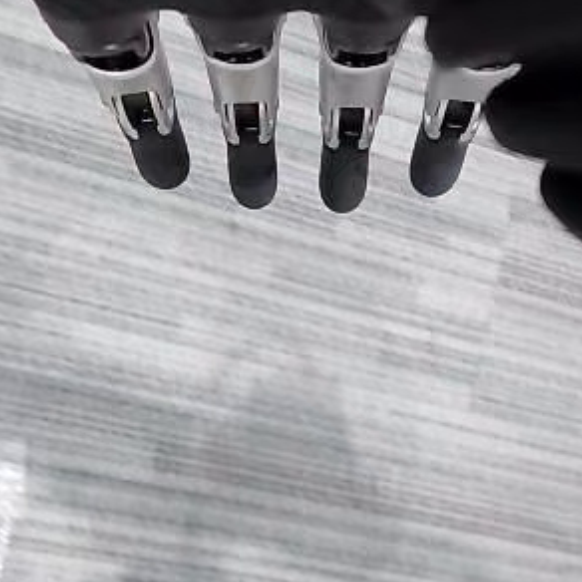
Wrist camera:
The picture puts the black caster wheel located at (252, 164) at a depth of 7.0 inches.
